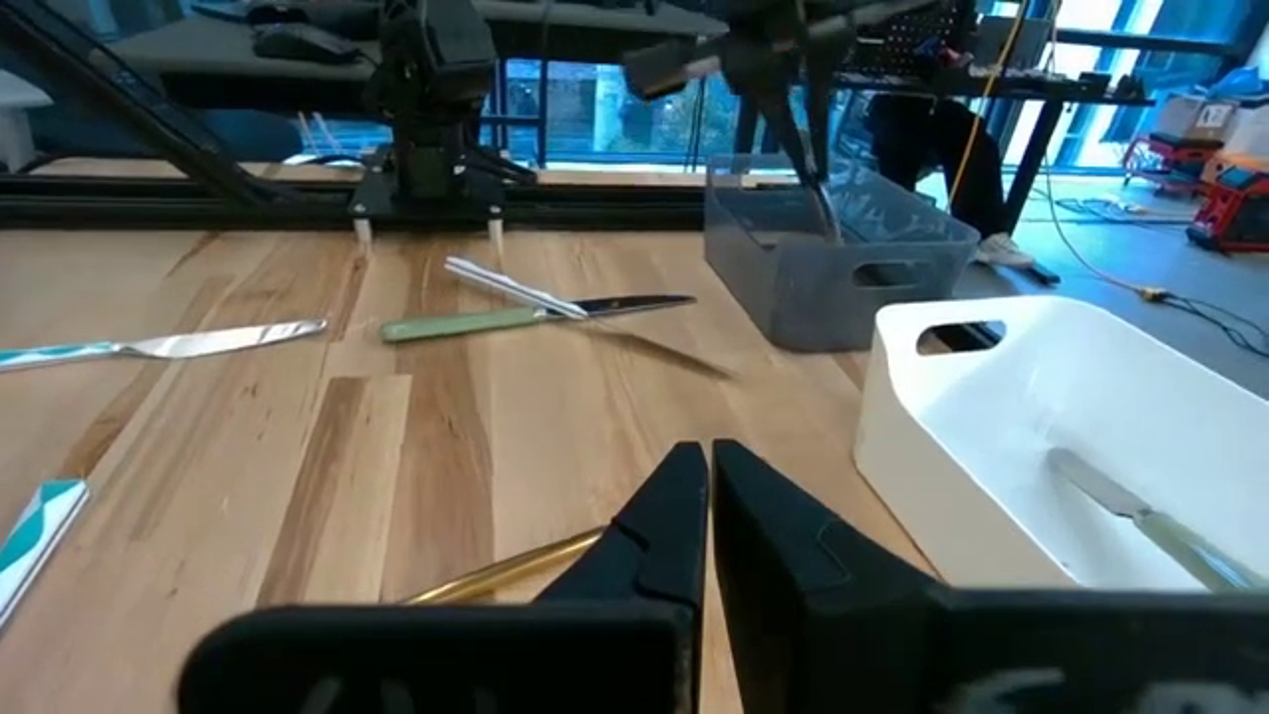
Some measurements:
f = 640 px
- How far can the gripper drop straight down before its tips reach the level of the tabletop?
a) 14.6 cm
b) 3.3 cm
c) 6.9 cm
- a
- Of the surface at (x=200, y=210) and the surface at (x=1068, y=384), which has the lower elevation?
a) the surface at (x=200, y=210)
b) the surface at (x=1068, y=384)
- a
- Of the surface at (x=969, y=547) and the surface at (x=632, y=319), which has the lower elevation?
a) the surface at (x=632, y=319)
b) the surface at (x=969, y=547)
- a
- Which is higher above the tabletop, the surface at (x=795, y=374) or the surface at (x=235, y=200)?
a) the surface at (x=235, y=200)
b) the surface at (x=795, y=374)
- a
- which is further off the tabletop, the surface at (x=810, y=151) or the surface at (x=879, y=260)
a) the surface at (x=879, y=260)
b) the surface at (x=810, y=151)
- b
